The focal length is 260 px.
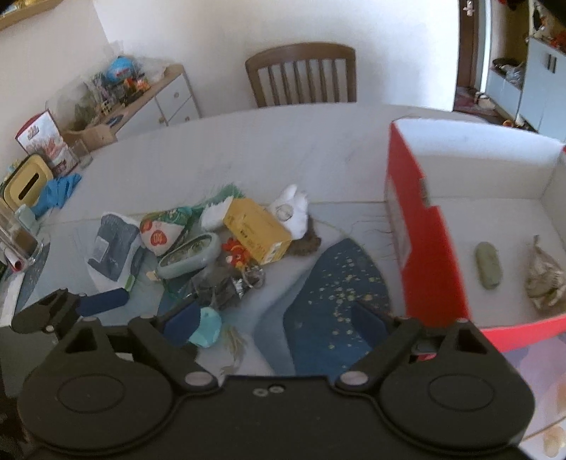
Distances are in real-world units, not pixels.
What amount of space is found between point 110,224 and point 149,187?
0.517ft

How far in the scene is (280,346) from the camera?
0.226 metres

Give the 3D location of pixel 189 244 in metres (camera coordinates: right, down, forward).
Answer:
(-0.106, 0.004, 0.304)

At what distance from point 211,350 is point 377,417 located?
0.723ft

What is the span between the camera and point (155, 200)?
1.318ft

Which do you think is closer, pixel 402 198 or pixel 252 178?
pixel 402 198

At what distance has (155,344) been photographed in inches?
2.70

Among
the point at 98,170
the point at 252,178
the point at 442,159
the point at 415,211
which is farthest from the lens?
the point at 98,170

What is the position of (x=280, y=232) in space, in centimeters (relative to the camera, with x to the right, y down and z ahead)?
(0.2, -0.9, 26.6)

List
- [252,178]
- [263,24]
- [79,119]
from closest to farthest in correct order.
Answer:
[252,178]
[79,119]
[263,24]

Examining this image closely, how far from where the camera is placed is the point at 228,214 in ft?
0.926

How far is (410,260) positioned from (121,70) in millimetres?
1329

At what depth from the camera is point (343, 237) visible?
0.287 m

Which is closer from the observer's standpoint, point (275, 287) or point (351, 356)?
point (351, 356)

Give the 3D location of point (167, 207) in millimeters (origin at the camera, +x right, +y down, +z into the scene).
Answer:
(-171, -53, 382)

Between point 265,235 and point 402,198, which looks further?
point 265,235

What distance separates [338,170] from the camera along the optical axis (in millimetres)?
357

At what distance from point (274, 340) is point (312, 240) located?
0.112 metres

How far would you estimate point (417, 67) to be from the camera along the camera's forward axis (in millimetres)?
875

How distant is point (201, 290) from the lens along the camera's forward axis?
0.243m

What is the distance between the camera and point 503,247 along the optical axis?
0.744 ft

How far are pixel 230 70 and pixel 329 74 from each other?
45.1 cm

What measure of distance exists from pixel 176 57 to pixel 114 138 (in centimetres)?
63.2
